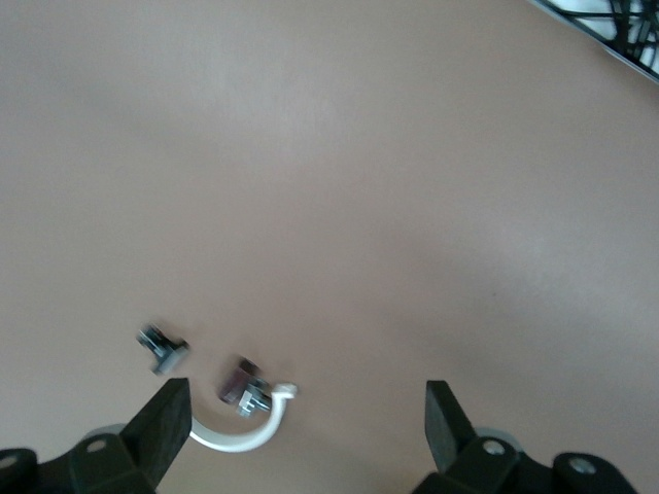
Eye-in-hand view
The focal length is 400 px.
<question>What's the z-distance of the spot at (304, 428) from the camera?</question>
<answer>58.6 centimeters.</answer>
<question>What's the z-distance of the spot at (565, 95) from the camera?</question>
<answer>47.3 centimeters.</answer>
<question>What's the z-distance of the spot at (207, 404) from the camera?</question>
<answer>59.1 centimeters.</answer>
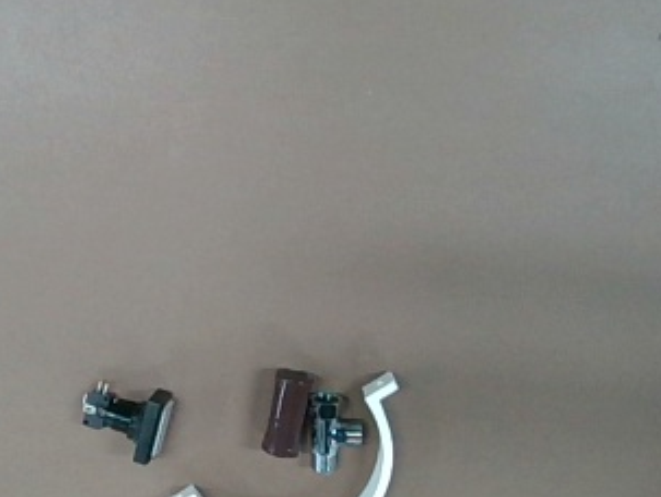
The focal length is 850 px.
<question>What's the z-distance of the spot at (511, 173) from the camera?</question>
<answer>64.0 centimeters.</answer>
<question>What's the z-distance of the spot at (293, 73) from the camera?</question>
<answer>61.0 centimeters.</answer>
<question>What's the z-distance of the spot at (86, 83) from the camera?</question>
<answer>59.2 centimeters.</answer>
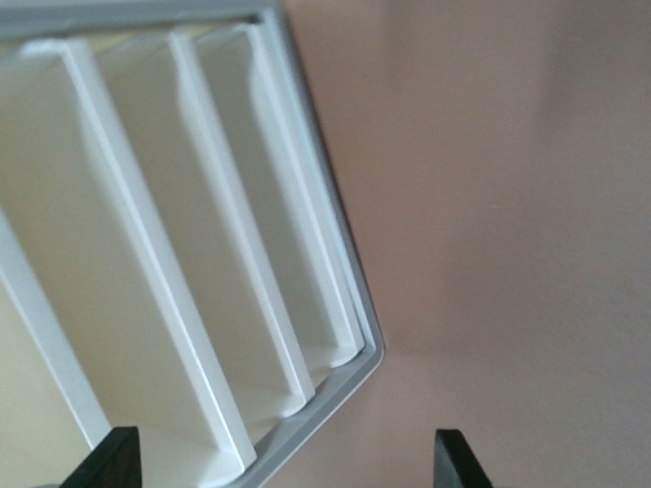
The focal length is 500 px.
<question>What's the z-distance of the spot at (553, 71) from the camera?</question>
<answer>25.8 centimeters.</answer>
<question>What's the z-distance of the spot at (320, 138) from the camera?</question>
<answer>36.4 centimeters.</answer>
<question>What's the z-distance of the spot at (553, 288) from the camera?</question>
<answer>29.7 centimeters.</answer>
